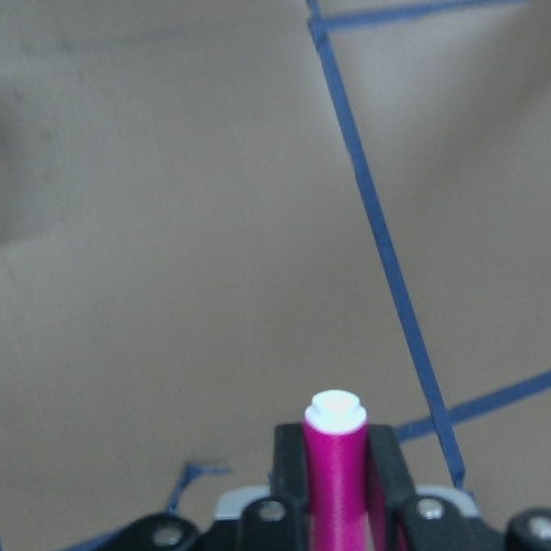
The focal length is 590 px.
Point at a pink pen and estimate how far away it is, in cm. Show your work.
Pixel: (334, 424)
Edges: (309, 472), (365, 472)
Span in the image = 365 − 309 = 56 px
Physical span ≈ 1.3 cm
Depth = focal length × physical span / span in the image = 590 × 1.3 / 56 = 13.7 cm
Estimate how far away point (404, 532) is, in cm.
10.9
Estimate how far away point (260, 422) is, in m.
0.31
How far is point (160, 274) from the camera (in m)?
0.31
